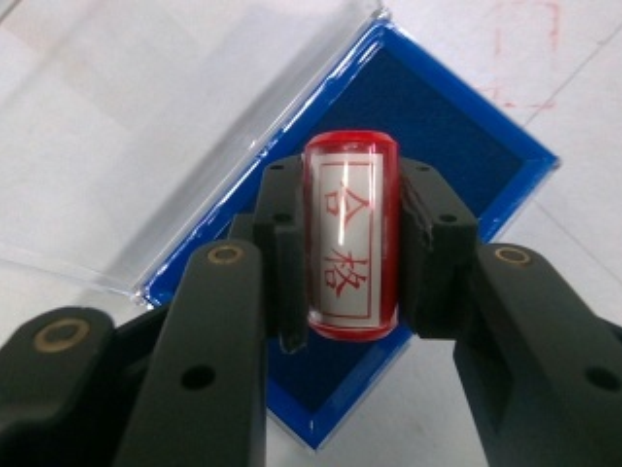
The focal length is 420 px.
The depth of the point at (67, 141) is 17 centimeters.
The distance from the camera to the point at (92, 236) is 17 centimeters.
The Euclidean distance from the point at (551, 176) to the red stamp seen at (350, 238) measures 11 centimeters.
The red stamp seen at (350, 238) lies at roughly 10 centimeters from the camera.
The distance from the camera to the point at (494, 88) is 16 centimeters.
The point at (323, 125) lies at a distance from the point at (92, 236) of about 10 centimeters.
